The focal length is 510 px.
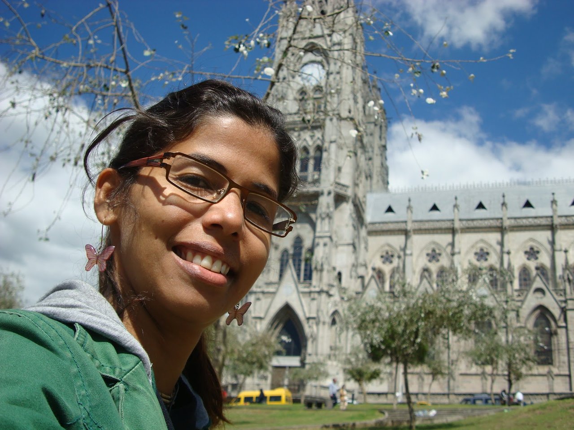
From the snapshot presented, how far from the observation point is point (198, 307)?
1.27m

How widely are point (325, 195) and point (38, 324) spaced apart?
123 feet

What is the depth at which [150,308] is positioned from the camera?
1293mm

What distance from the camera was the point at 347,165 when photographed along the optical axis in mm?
40219

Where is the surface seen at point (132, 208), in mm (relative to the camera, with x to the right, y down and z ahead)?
(-411, -16, 1351)

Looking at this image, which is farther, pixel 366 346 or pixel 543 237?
pixel 543 237

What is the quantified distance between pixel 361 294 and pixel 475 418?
2306 cm

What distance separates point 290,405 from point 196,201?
88.9ft

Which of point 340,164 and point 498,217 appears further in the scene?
point 498,217

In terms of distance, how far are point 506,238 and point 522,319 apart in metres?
8.55

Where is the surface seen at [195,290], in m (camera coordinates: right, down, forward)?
(-0.23, 0.19, 1.27)

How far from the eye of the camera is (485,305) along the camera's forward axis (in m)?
26.3

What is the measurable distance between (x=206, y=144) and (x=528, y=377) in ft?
127

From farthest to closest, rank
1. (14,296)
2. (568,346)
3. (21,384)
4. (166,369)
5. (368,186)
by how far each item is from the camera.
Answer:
(368,186) > (14,296) > (568,346) > (166,369) > (21,384)

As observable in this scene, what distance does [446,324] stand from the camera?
17594 mm

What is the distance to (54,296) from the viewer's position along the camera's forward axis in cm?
106

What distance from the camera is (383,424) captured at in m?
15.7

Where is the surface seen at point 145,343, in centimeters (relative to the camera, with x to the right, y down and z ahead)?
(-37, 34, 132)

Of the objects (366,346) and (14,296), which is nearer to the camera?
(366,346)

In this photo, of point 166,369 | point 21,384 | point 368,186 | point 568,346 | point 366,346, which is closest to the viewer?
point 21,384

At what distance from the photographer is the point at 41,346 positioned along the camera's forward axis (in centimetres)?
82

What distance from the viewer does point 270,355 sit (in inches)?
1145

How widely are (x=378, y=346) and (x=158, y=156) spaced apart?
58.8 ft
